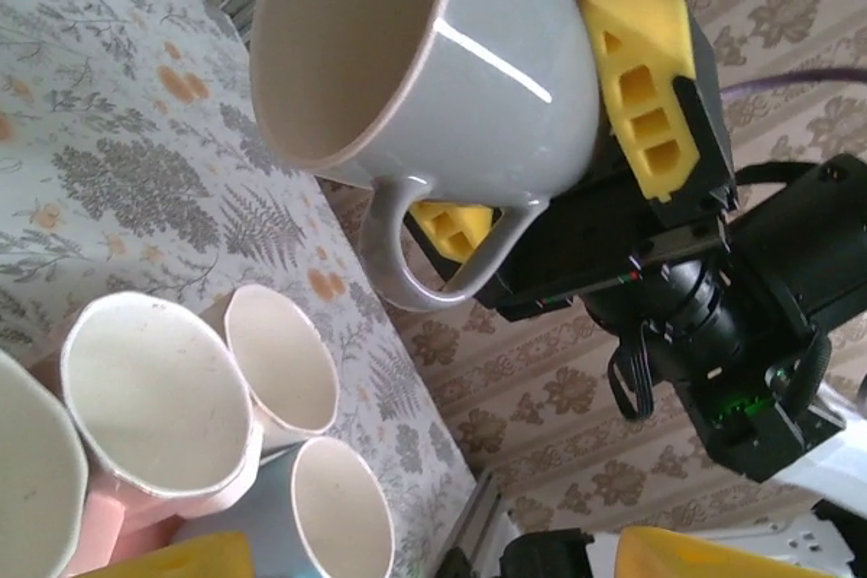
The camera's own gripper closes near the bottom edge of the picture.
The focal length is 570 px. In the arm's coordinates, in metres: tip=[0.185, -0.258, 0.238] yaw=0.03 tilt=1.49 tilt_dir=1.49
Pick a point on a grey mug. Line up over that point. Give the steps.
Grey mug: at (462, 102)
Where the gripper would land: below the image
Gap right in the image ≈ -0.041 m
Gap up in the image ≈ 0.084 m
Image right, in the arm's axes = (cos(yaw), sin(yaw)) = (cos(0.03), sin(0.03)) = (1.000, 0.030)
Image up, in the arm's axes = (-sin(yaw), cos(yaw)) = (-0.030, 1.000)
Move = gap right × image right + gap up × image up = -0.041 × (1.000, 0.030) + 0.084 × (-0.030, 1.000) = (-0.044, 0.083) m
Goal = tip + move = (0.185, -0.258) + (-0.044, 0.083) = (0.141, -0.175) m
Distance to move = √((-0.044)² + 0.083²) = 0.094 m
Lined up before moving (within 0.02 m)? 0.094 ≥ 0.02, so no
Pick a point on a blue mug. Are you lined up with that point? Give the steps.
Blue mug: at (335, 522)
Where the gripper would land: below the image
Gap right in the image ≈ 0.117 m
Gap up in the image ≈ 0.152 m
Image right, in the arm's axes = (cos(yaw), sin(yaw)) = (cos(0.03), sin(0.03)) = (1.000, 0.030)
Image up, in the arm's axes = (-sin(yaw), cos(yaw)) = (-0.030, 1.000)
Move = gap right × image right + gap up × image up = 0.117 × (1.000, 0.030) + 0.152 × (-0.030, 1.000) = (0.112, 0.156) m
Goal = tip + move = (0.185, -0.258) + (0.112, 0.156) = (0.297, -0.102) m
Distance to move = √(0.112² + 0.156²) = 0.192 m
Lined up (within 0.02 m)? 0.192 ≥ 0.02, so no
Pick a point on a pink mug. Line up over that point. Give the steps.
Pink mug: at (151, 413)
Where the gripper would land: below the image
Gap right in the image ≈ -0.003 m
Gap up in the image ≈ 0.132 m
Image right, in the arm's axes = (cos(yaw), sin(yaw)) = (cos(0.03), sin(0.03)) = (1.000, 0.030)
Image up, in the arm's axes = (-sin(yaw), cos(yaw)) = (-0.030, 1.000)
Move = gap right × image right + gap up × image up = -0.003 × (1.000, 0.030) + 0.132 × (-0.030, 1.000) = (-0.007, 0.132) m
Goal = tip + move = (0.185, -0.258) + (-0.007, 0.132) = (0.178, -0.126) m
Distance to move = √((-0.007)² + 0.132²) = 0.132 m
Lined up before moving (within 0.02 m)? 0.132 ≥ 0.02, so no
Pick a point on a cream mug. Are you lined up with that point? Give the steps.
Cream mug: at (285, 362)
Where the gripper would land: below the image
Gap right in the image ≈ 0.040 m
Gap up in the image ≈ 0.205 m
Image right, in the arm's axes = (cos(yaw), sin(yaw)) = (cos(0.03), sin(0.03)) = (1.000, 0.030)
Image up, in the arm's axes = (-sin(yaw), cos(yaw)) = (-0.030, 1.000)
Move = gap right × image right + gap up × image up = 0.040 × (1.000, 0.030) + 0.205 × (-0.030, 1.000) = (0.034, 0.206) m
Goal = tip + move = (0.185, -0.258) + (0.034, 0.206) = (0.219, -0.052) m
Distance to move = √(0.034² + 0.206²) = 0.209 m
Lined up (within 0.02 m)? 0.209 ≥ 0.02, so no
